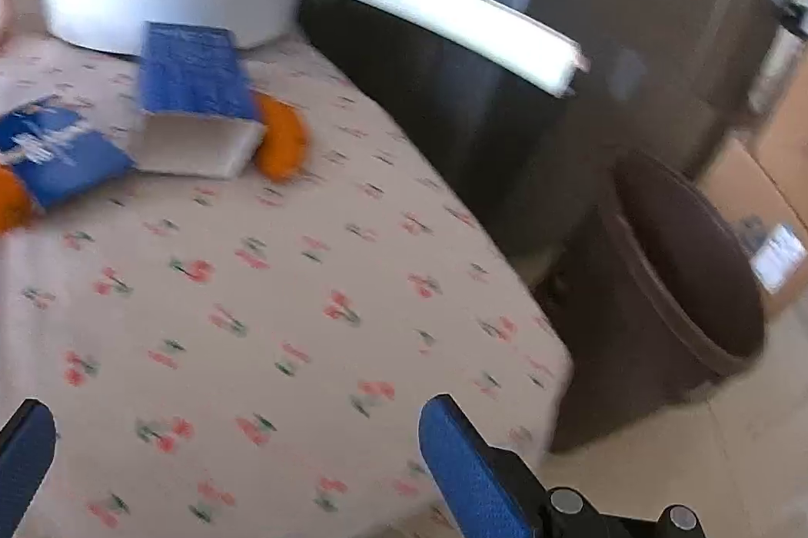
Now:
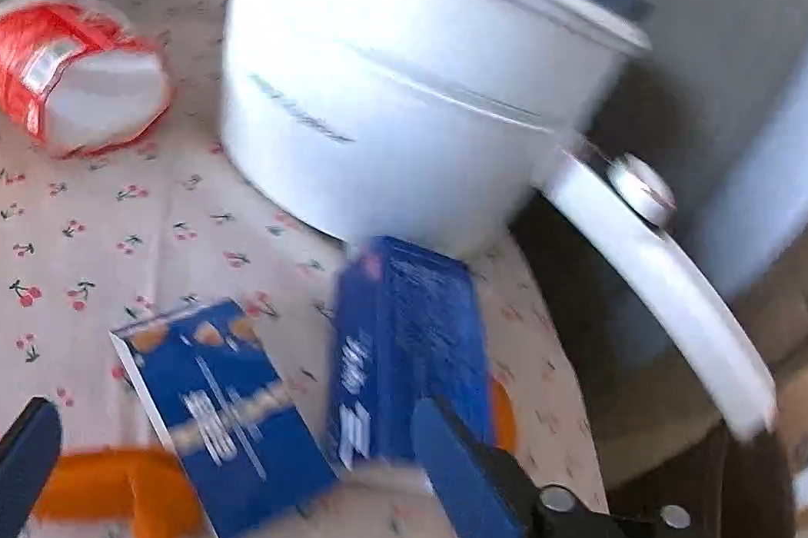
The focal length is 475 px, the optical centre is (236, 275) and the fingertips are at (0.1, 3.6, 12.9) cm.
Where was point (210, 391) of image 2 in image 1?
[32, 132]
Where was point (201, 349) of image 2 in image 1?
[28, 117]
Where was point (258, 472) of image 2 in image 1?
[69, 163]
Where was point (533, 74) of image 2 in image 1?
out of view
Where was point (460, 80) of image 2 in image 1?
out of view
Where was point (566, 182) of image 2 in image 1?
out of view
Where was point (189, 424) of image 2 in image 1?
[16, 148]
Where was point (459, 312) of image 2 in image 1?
[212, 46]
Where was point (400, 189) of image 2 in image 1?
out of view
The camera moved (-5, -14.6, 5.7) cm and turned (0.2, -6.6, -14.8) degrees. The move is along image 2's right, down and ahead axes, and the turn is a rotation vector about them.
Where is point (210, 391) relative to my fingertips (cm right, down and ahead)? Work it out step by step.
In image 1: (32, 132)
Lens distortion: too large to triangulate
Depth ≈ 18.6 cm
Right of the camera = (x − centre x) × depth / focal length = (210 − 236) × 18.6 / 475 = -1.0 cm
Down from the camera = (y − centre y) × depth / focal length = (391 − 275) × 18.6 / 475 = 4.5 cm
Offset = (right, down, depth) − fingertips = (-1.0, 4.5, 18.6) − (0.1, 3.6, 12.9) = (-1.1, 0.9, 5.7) cm
Between the fingers? no
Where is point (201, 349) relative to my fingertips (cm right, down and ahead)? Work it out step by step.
In image 1: (28, 117)
Lens distortion: too large to triangulate
Depth ≈ 19.7 cm
Right of the camera = (x − centre x) × depth / focal length = (201 − 236) × 19.7 / 475 = -1.5 cm
Down from the camera = (y − centre y) × depth / focal length = (349 − 275) × 19.7 / 475 = 3.1 cm
Offset = (right, down, depth) − fingertips = (-1.5, 3.1, 19.7) − (0.1, 3.6, 12.9) = (-1.6, -0.5, 6.8) cm
Between the fingers? no
